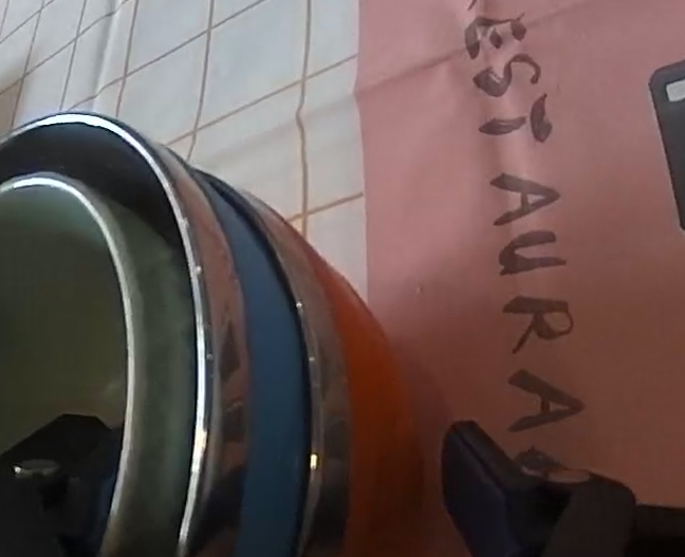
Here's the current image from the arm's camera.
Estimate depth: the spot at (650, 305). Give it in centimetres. 15.4 cm
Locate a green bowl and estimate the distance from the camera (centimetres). (2, 320), 15.1 cm
